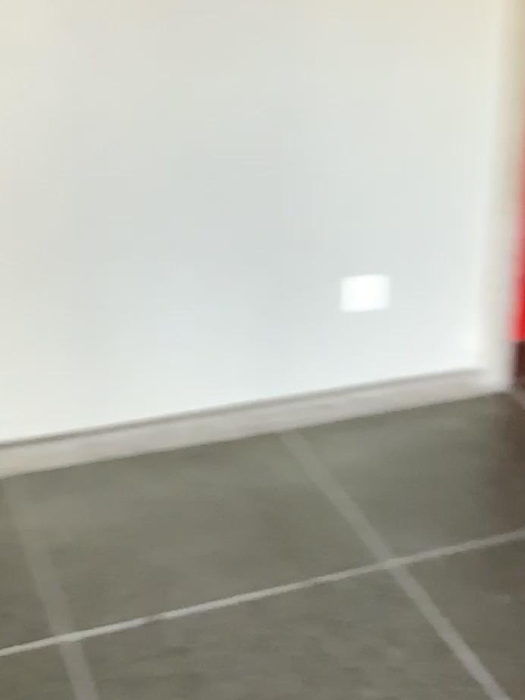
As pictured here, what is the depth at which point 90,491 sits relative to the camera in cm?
282

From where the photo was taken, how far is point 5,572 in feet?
8.29

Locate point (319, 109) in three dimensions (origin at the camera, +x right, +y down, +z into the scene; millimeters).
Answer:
(131, -556, 2840)

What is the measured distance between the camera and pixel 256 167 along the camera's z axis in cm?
284

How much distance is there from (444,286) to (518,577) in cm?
90

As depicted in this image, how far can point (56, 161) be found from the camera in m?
2.69

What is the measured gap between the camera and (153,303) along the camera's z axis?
290cm

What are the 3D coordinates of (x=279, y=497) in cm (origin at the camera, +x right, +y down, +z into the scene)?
(4, 34, 280)

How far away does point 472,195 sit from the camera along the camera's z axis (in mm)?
3057

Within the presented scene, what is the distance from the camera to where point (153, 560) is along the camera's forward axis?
8.42ft

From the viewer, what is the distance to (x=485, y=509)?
2757 millimetres

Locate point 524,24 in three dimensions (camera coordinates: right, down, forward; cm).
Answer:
(63, -78, 290)

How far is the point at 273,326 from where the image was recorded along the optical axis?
9.93 ft
